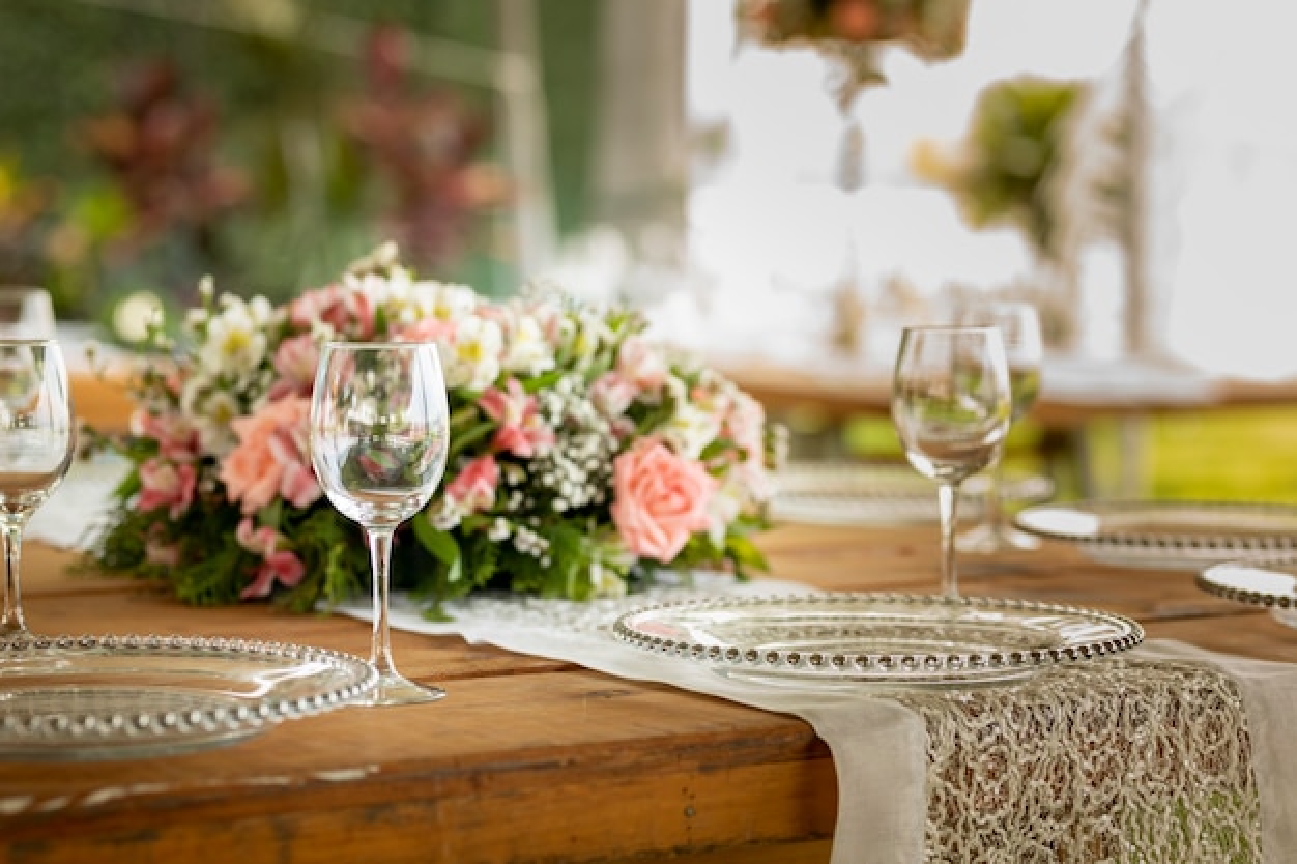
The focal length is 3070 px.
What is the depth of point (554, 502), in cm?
206.3
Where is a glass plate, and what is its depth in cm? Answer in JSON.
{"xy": [875, 639], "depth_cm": 186.7}
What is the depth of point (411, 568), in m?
2.086
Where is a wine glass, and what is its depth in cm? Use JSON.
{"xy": [382, 463], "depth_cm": 170.1}
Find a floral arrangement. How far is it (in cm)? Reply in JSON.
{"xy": [516, 450], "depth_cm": 204.4}
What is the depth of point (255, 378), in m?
2.126
